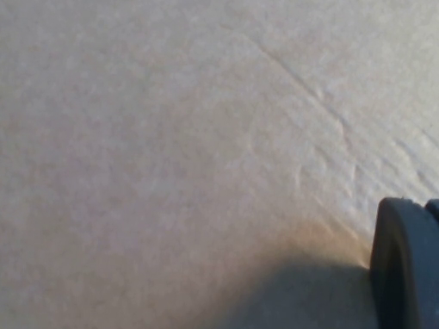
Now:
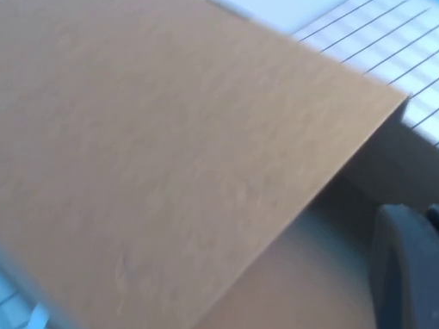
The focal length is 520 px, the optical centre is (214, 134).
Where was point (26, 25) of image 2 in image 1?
out of view
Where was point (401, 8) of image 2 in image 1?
out of view
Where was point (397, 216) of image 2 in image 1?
on the gripper
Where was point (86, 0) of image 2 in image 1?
out of view
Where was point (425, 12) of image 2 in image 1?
out of view
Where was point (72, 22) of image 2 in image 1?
out of view
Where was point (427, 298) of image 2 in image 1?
on the gripper
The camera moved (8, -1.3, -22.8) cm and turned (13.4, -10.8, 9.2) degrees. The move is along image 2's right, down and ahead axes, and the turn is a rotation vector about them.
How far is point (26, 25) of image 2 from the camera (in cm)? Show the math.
Same point in image 1: out of view, so can't triangulate
Depth ≈ 47.7 cm
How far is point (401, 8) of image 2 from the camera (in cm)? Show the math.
Same point in image 1: out of view, so can't triangulate
Depth ≈ 86.3 cm
